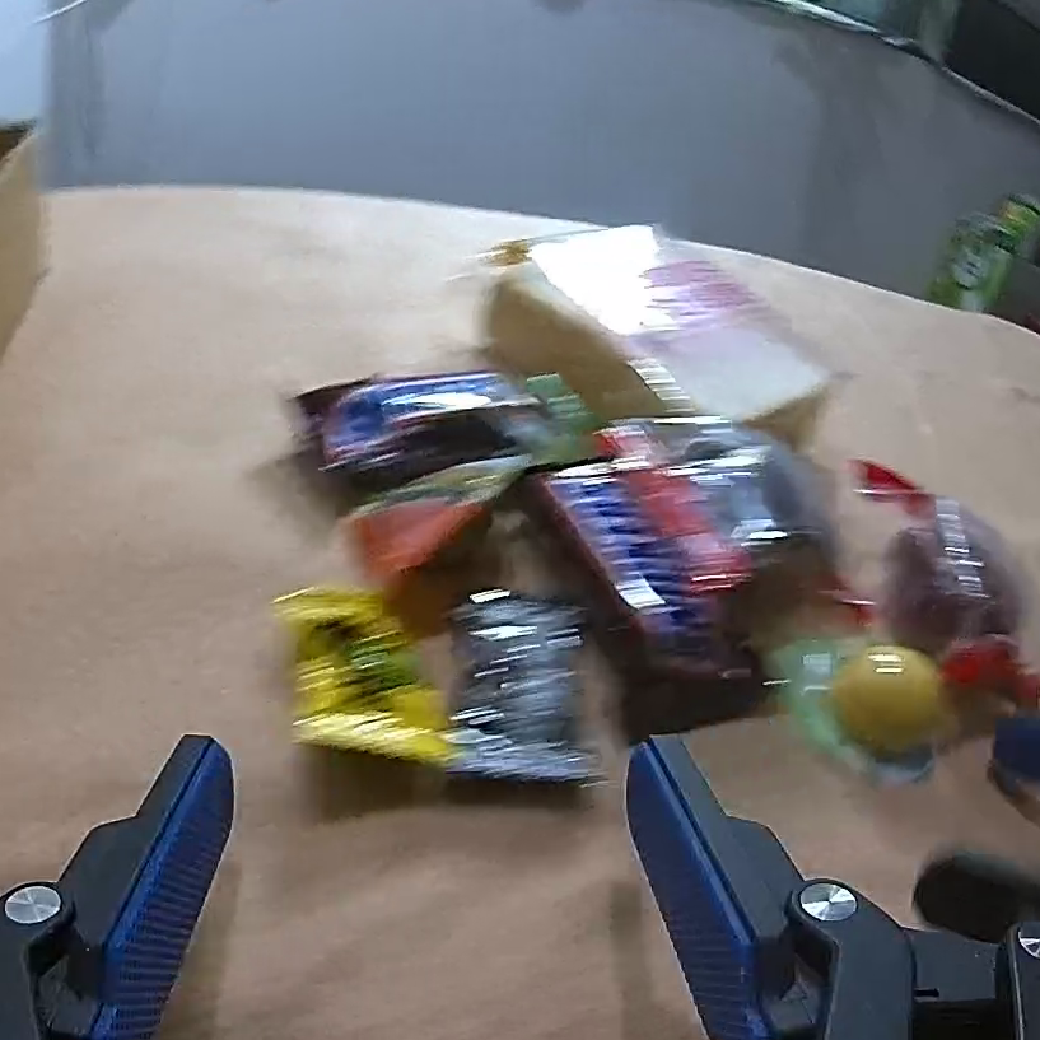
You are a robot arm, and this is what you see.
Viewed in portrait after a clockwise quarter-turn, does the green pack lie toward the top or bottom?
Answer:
bottom
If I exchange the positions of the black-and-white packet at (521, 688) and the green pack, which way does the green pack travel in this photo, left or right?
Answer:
left
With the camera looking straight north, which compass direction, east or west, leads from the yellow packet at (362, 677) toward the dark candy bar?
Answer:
east
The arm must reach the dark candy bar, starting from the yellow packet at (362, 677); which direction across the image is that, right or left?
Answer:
right
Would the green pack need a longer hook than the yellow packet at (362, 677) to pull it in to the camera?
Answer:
yes
